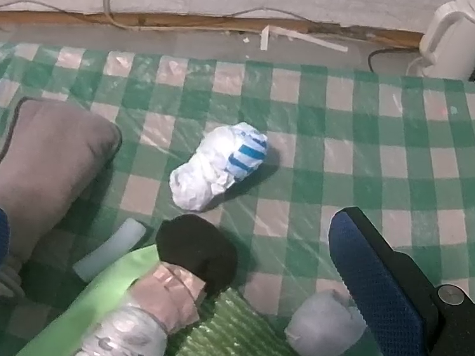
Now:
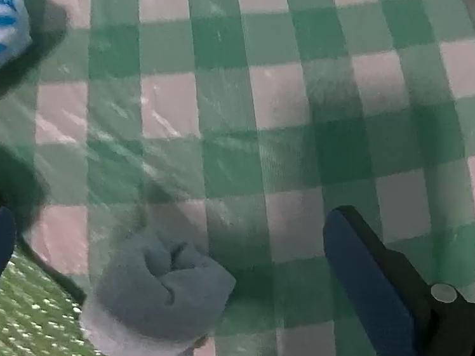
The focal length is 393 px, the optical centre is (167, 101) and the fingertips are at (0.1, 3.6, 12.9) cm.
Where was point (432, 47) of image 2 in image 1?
out of view
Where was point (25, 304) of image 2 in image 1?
[240, 327]
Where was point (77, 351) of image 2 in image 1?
out of view
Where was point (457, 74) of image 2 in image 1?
out of view
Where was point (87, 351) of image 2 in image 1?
out of view
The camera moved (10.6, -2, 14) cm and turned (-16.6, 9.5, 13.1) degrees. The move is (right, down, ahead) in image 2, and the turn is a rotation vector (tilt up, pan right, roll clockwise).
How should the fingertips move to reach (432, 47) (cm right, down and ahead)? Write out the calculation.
Match in image 1: out of view, so can't triangulate
Depth by eye ≈ 19.6 cm
Right of the camera ≈ 16.0 cm
Down from the camera ≈ -3.2 cm
From the fingertips = (right, down, depth) - fingertips = (16.0, -3.2, 19.6) - (0.1, 3.6, 12.9) = (15.9, -6.8, 6.7) cm
Between the fingers? no
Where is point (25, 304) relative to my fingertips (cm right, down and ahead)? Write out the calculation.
Match in image 1: (240, 327)
Lens distortion: too large to triangulate
Depth by eye ≈ 16.3 cm
Right of the camera ≈ -6.9 cm
Down from the camera ≈ 9.8 cm
From the fingertips = (right, down, depth) - fingertips = (-6.9, 9.8, 16.3) - (0.1, 3.6, 12.9) = (-7.0, 6.2, 3.4) cm
Between the fingers? no
